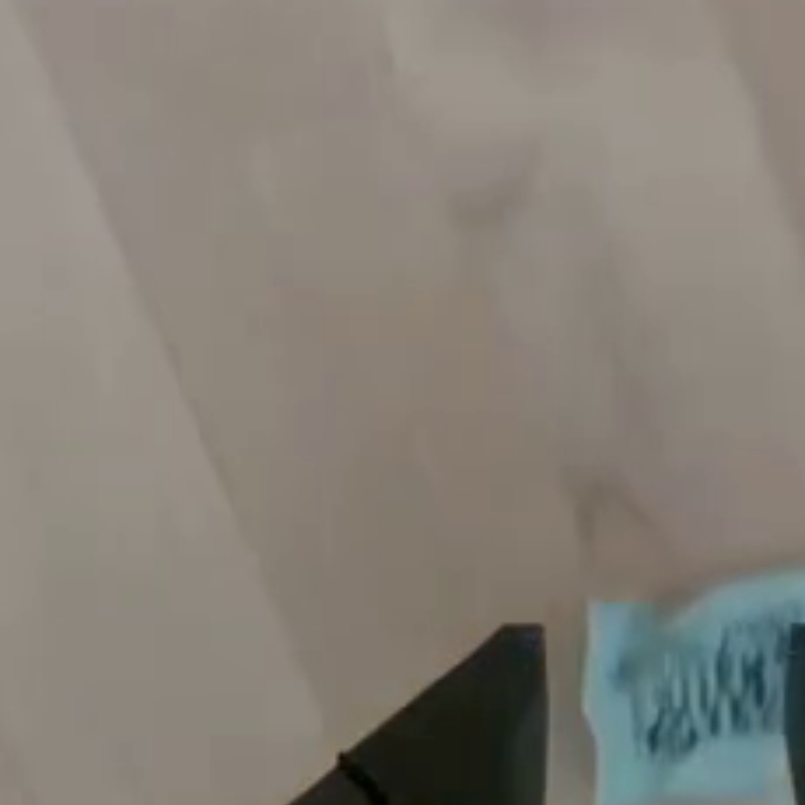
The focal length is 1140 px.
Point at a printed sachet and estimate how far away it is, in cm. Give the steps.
Position in the image: (740, 680)
Endpoints: (743, 577), (769, 799)
Size in pixels = √((769 − 743)² + (799 − 577)²) = 224 px
Real size ≈ 3.6 cm
Distance from the camera = focal length × real size / size in pixels = 1140 × 3.6 / 224 = 18.3 cm
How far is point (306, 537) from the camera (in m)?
0.17
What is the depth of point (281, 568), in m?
0.17
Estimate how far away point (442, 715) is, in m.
0.08
